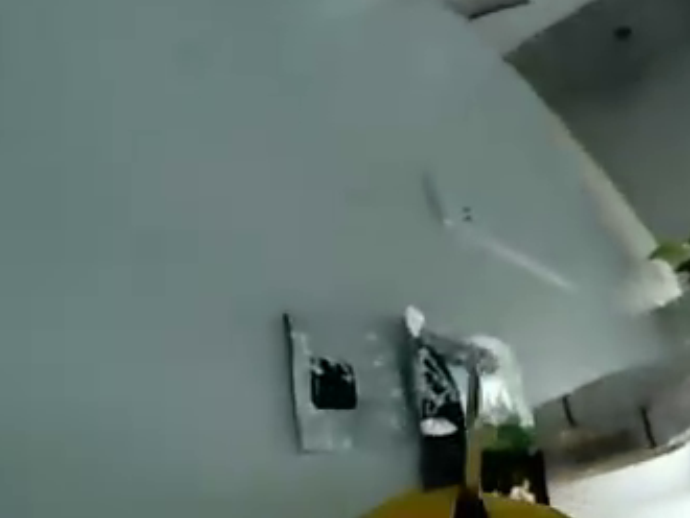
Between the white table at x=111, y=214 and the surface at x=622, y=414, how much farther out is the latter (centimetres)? 5.4 centimetres
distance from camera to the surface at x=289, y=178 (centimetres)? 24.0 centimetres
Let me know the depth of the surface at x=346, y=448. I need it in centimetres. 17.9 centimetres
